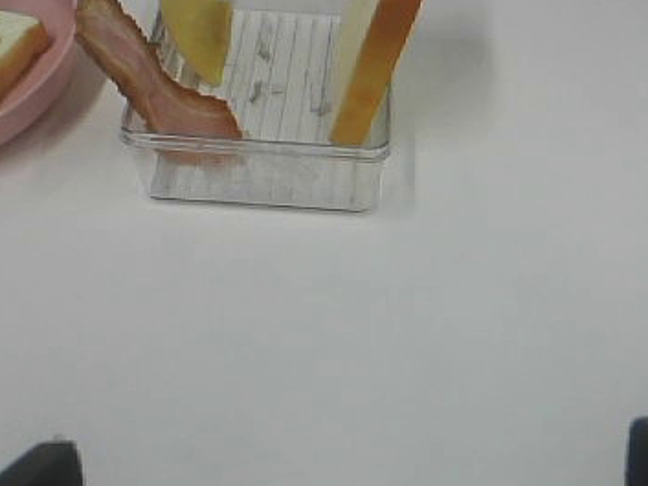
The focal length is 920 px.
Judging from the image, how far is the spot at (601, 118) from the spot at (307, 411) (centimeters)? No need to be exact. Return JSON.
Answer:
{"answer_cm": 25}
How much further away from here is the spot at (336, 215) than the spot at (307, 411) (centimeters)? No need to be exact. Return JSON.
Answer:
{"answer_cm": 8}
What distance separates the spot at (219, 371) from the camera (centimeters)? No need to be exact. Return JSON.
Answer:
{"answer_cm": 41}
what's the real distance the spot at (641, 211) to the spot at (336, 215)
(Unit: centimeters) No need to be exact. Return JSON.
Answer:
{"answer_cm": 16}
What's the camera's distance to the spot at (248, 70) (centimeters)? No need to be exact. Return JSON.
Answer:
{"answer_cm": 55}
